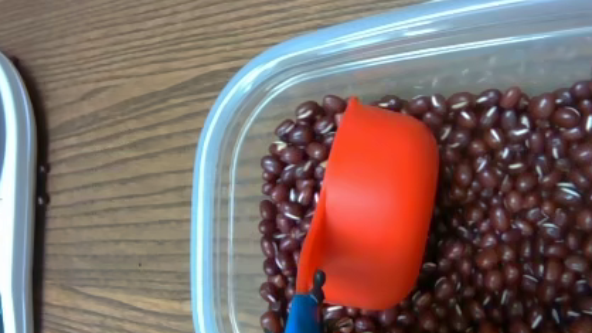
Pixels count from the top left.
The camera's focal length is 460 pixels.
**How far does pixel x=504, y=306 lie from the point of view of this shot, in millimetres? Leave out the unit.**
133

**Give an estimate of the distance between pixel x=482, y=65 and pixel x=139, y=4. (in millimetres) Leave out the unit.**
213

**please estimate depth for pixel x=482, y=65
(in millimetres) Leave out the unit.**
129

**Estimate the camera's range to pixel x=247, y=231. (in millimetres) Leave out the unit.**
152

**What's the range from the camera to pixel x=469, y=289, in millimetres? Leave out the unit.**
137

